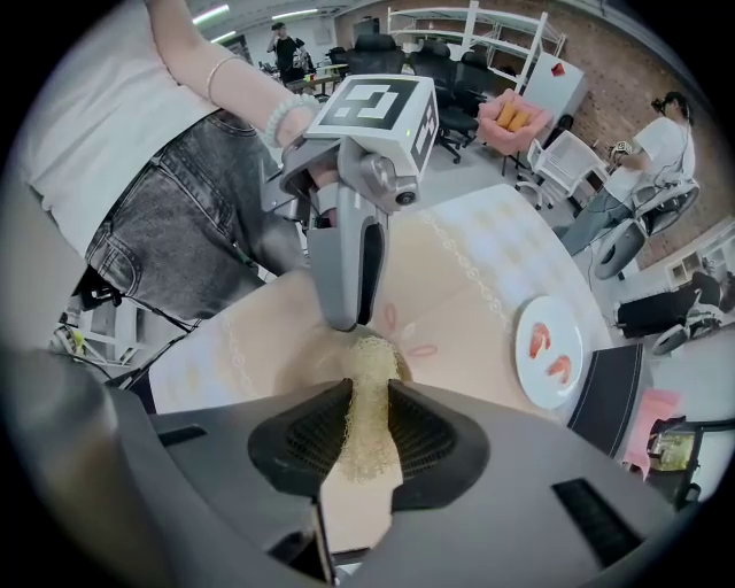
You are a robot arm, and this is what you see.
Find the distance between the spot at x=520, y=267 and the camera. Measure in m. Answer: Roughly 0.217 m from the viewpoint.
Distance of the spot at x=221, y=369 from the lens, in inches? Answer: 7.0 in or so.
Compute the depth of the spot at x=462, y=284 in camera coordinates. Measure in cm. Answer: The depth is 21.0 cm.
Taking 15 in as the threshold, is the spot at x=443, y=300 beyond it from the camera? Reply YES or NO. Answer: NO
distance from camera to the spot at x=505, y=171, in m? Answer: I'd say 1.540 m.
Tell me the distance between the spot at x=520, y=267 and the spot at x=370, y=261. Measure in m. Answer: I'd say 0.241 m.
